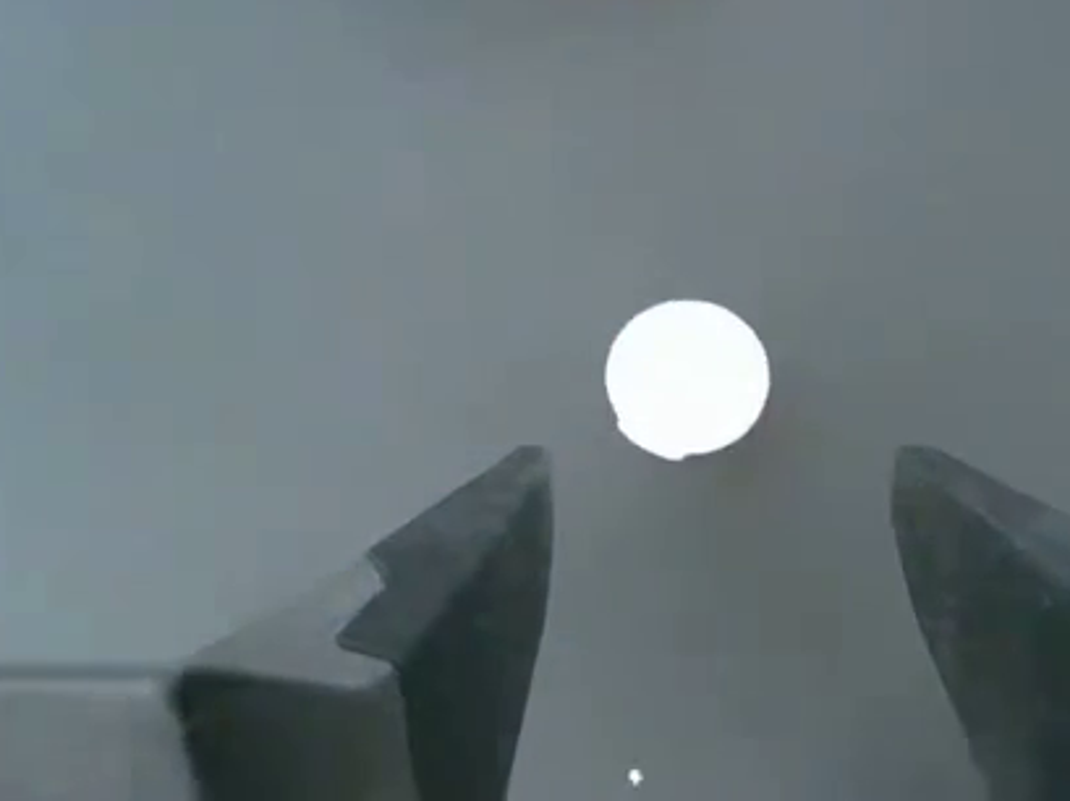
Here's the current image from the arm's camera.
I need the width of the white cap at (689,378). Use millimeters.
approximately 29 millimeters
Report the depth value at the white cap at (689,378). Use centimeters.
approximately 15.0 centimeters
